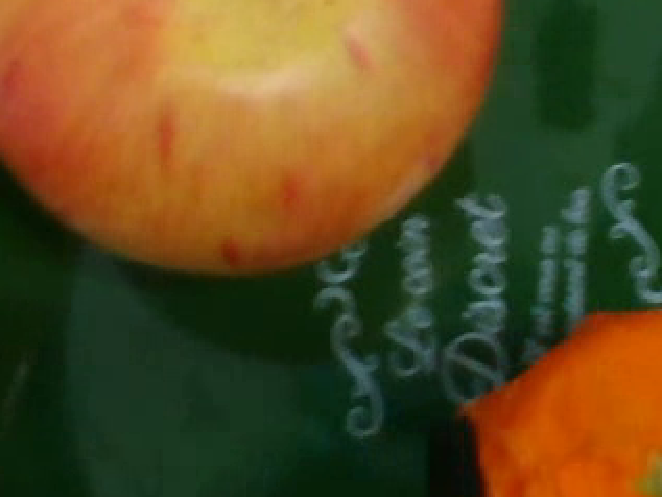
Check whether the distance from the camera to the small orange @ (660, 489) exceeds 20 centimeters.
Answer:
No
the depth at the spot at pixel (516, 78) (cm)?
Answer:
About 21.9 centimeters
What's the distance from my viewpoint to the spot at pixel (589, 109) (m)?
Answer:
About 0.218 meters
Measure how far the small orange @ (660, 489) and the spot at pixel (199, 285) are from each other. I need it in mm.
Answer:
About 89 millimeters
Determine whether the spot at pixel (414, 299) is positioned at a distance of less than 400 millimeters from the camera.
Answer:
Yes
